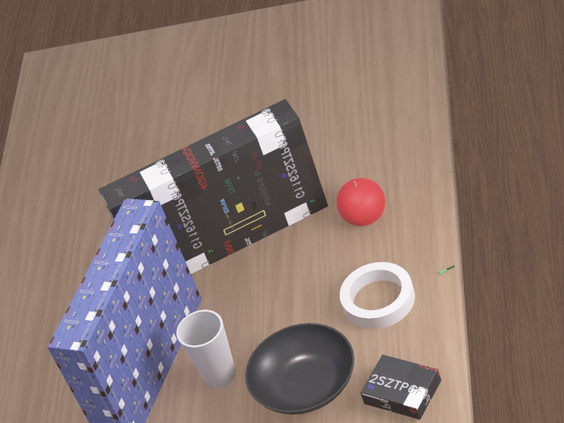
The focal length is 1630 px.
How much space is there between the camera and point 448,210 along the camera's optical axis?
7.951 ft

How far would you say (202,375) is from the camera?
2.281m

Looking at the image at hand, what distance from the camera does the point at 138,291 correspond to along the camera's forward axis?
7.344 feet

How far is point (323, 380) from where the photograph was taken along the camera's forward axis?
7.392ft

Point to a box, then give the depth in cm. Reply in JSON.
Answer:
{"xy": [230, 185], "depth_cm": 238.9}

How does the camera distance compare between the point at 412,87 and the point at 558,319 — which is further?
the point at 558,319

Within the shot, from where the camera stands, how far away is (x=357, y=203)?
2.398 metres

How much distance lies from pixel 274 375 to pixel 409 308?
21.4 cm

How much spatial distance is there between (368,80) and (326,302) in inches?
18.65

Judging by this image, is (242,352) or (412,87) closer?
(242,352)

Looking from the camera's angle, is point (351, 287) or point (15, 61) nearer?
point (351, 287)

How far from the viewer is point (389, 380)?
2.195 metres

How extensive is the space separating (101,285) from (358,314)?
370mm

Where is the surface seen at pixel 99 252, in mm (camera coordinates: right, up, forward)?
(-250, -56, 2233)

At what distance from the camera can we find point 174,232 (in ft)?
7.877

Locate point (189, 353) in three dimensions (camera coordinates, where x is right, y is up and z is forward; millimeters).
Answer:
(-127, -195, 2238)

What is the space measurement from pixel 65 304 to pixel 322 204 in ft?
1.385

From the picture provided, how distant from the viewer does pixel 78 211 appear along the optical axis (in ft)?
8.617
